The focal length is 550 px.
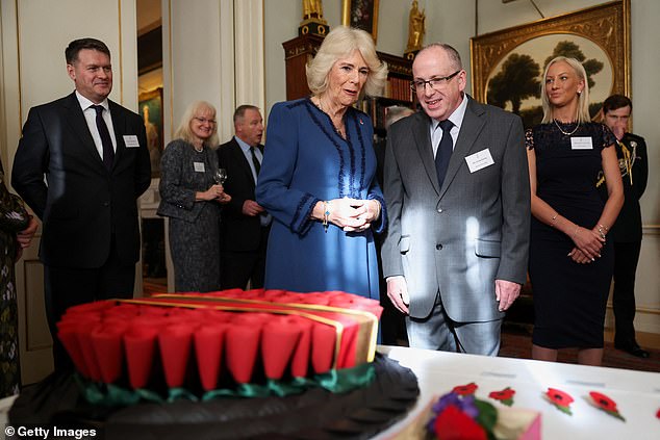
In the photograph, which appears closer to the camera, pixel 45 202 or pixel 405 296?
pixel 405 296

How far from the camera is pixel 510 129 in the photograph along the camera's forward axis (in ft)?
6.17

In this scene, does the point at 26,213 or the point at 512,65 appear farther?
the point at 512,65

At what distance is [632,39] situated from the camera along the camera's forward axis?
5086 millimetres

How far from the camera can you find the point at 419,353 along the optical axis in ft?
3.94

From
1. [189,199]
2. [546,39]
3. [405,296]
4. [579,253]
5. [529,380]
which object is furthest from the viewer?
[546,39]

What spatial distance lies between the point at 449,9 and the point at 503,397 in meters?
6.29

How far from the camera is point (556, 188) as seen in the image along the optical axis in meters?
2.62

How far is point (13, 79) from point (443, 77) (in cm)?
290

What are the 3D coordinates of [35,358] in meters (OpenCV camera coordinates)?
(-1.89, 0.89, 3.51)

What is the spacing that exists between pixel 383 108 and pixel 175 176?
277cm

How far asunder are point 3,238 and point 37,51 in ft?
6.42

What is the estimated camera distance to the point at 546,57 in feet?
18.7

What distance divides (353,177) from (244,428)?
136 centimetres

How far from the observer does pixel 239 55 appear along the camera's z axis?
4.73m

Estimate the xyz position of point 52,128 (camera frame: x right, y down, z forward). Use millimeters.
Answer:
(-1352, -446, 2662)

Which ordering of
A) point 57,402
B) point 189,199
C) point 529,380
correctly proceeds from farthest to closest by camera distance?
1. point 189,199
2. point 529,380
3. point 57,402

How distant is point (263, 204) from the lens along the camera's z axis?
75.4 inches

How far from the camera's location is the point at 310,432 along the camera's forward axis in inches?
26.9

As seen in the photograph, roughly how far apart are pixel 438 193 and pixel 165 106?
4235 mm

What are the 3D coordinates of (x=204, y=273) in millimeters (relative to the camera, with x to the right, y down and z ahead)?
(-833, 353, 3627)

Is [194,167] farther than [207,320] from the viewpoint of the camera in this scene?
Yes

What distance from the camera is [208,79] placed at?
491 cm
